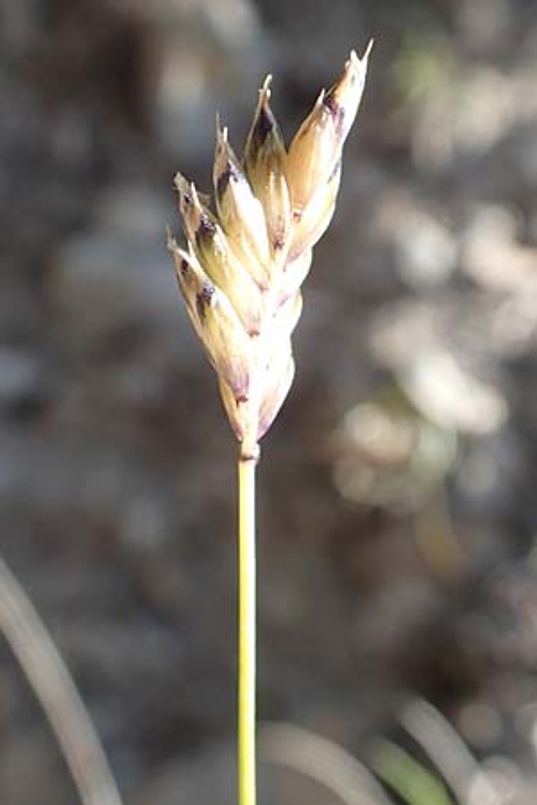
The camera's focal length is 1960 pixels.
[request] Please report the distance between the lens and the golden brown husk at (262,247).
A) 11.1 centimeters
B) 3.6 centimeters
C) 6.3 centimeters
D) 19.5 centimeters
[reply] C) 6.3 centimeters
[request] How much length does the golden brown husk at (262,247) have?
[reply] 1.4 centimeters
